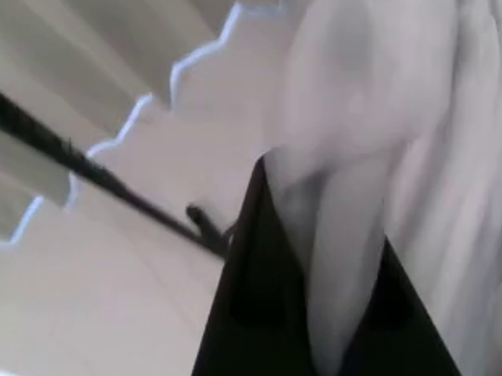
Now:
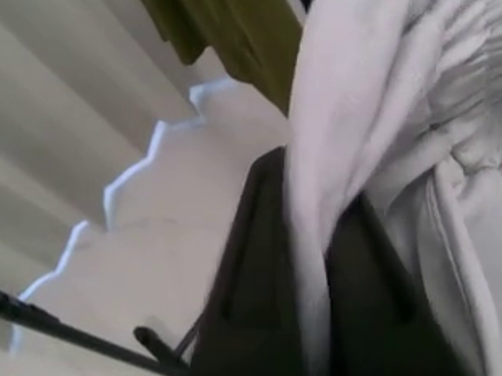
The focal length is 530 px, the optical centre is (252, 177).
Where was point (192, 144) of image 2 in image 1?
[267, 33]
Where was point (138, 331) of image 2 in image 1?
[190, 210]
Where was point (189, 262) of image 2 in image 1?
[248, 152]
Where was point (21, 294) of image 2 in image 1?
[81, 156]
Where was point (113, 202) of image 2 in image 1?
[179, 81]
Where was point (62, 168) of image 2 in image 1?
[134, 38]
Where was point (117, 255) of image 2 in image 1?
[176, 134]
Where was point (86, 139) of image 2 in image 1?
[161, 11]
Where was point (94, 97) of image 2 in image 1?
out of view
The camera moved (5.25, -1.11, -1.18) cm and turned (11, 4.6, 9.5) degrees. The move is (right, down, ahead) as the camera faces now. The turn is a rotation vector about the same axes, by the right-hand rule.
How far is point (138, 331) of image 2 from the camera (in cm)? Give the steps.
Match in image 1: (190, 210)
Lens distortion: small
Corrected for the turn = (190, 210) rotated by (-11, -4.6, -9.5) degrees = (159, 329)
Shift in x = 159 - 138 = 21 px
Pixels from centre = 159 - 252 = -93 px
Depth = (focal length × move right - pixels from centre × move ahead) / shift = (530 × 5.25 - (-93) × (-1.18)) / 21 = (2782.5 - 109.74) / 21 = 2672.76 / 21 = 127.3 cm
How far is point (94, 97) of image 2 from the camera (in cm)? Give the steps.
Match in image 1: out of view, so can't triangulate
Estimated depth ≈ 141.5 cm
